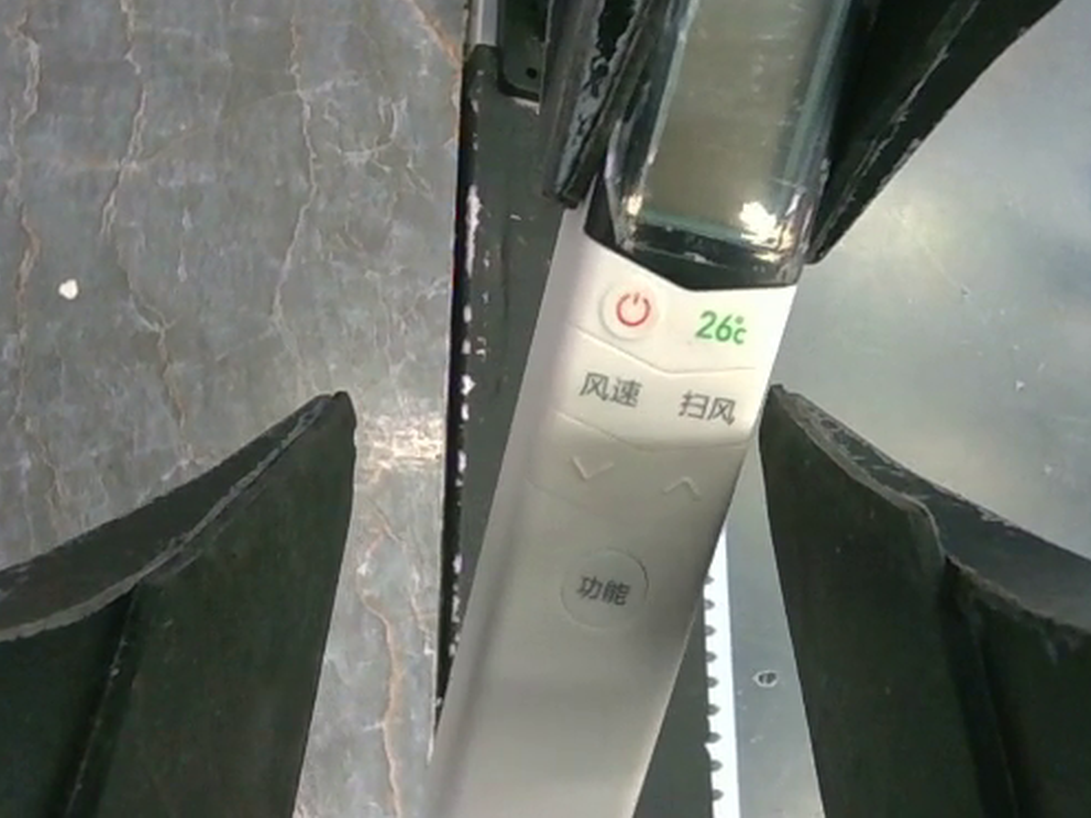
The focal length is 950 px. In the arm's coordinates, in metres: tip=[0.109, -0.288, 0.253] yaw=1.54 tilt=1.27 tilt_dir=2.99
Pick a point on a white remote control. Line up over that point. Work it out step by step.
White remote control: pixel (669, 291)
Where the gripper would land: (557, 415)
Offset right in the image ≈ 0.000 m
Offset up in the image ≈ 0.006 m
Image right, in the arm's axes = (cos(yaw), sin(yaw)) = (cos(1.54), sin(1.54)) = (0.031, 1.000)
Image up, in the arm's axes = (-sin(yaw), cos(yaw)) = (-1.000, 0.031)
Move = offset right × image right + offset up × image up = 0.000 × (0.031, 1.000) + 0.006 × (-1.000, 0.031) = (-0.006, 0.000) m
Target = tip + move = (0.109, -0.288) + (-0.006, 0.000) = (0.103, -0.288) m
Length of the move = √((-0.006)² + 0.000²) = 0.006 m
Lined up before moving (within 0.02 m)? 0.006 < 0.02, so yes
